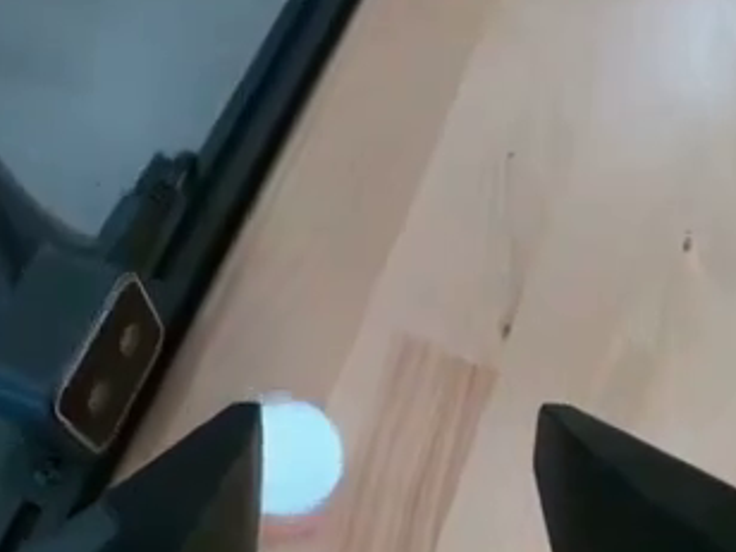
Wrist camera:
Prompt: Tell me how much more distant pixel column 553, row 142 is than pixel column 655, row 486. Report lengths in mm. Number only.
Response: 223

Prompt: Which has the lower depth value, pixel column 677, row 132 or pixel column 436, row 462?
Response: pixel column 436, row 462

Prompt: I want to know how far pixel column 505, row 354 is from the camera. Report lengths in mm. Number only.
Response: 261

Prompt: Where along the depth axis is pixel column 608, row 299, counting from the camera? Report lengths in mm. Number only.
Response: 274

